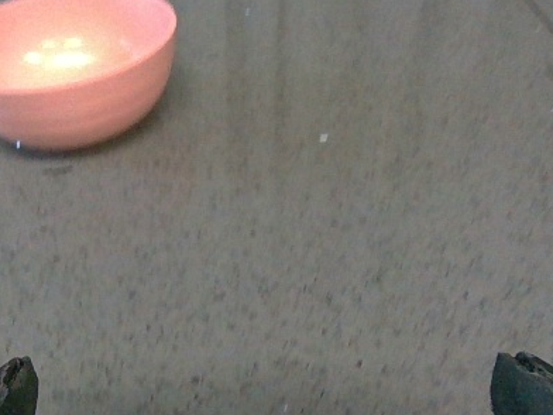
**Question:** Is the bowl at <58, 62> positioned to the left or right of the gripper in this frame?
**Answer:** Left for the bowl at <58, 62>.

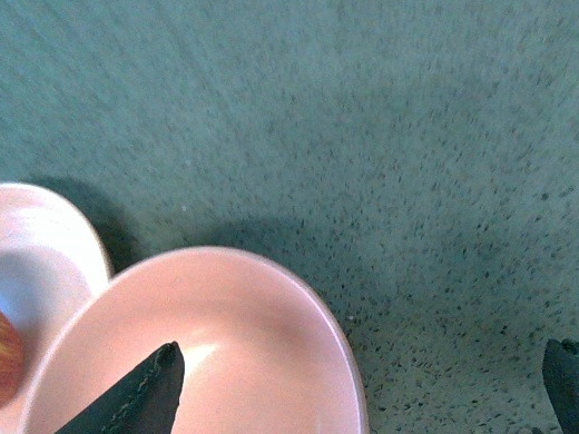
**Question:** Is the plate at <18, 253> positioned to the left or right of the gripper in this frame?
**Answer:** Left for the plate at <18, 253>.

